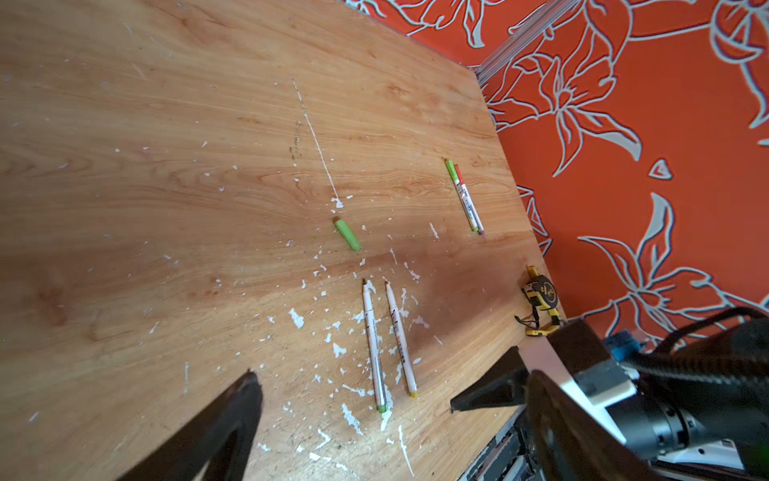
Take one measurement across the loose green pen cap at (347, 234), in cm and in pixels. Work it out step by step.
Physical size ≈ 5.0 cm
Opposite edges: (334, 217), (359, 249)
Size in pixels = √((359 - 334)² + (249 - 217)²) = 41 px
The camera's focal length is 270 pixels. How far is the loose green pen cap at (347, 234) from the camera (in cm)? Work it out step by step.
Distance = focal length · physical size / size in pixels = 270 · 5.0 / 41 = 32.9 cm
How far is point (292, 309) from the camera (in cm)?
27.6
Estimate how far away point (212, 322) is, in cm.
23.3
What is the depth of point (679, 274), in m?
0.564
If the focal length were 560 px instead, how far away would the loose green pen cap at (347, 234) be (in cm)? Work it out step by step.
Distance = focal length · physical size / size in pixels = 560 · 5.0 / 41 = 68.3 cm
